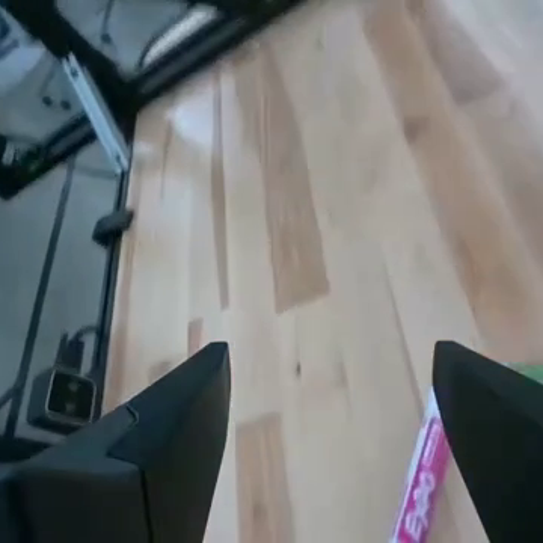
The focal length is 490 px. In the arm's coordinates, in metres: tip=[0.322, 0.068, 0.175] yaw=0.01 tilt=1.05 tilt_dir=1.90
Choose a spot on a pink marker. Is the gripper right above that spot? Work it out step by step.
Pink marker: at (432, 451)
Going straight down, the gripper lands at: (486, 495)
Offset right in the image ≈ -0.023 m
Offset up in the image ≈ 0.024 m
Image right, in the arm's axes = (cos(yaw), sin(yaw)) = (cos(0.01), sin(0.01)) = (1.000, 0.010)
Image up, in the arm's axes = (-sin(yaw), cos(yaw)) = (-0.010, 1.000)
Move = offset right × image right + offset up × image up = -0.023 × (1.000, 0.010) + 0.024 × (-0.010, 1.000) = (-0.023, 0.024) m
Goal = tip + move = (0.322, 0.068) + (-0.023, 0.024) = (0.299, 0.092) m
Length of the move = √((-0.023)² + 0.024²) = 0.033 m
Lined up (within 0.02 m)? 0.033 ≥ 0.02, so no
